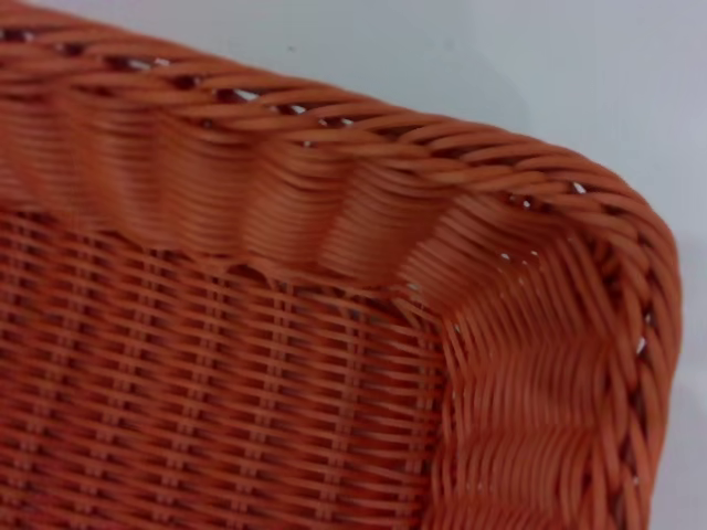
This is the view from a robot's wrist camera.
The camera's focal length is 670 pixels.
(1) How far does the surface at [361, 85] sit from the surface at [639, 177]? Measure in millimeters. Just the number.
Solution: 110
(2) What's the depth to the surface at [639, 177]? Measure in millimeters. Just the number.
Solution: 255
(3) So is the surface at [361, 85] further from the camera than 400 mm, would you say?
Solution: No.
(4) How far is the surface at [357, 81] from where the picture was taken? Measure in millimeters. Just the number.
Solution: 242
